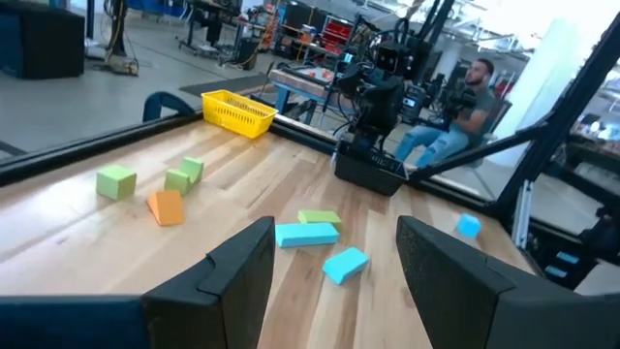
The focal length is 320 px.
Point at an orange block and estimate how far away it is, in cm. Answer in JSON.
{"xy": [165, 202], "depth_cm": 37.0}
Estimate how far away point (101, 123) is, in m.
2.370
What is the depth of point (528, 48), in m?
3.546
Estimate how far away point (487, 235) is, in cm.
64.1
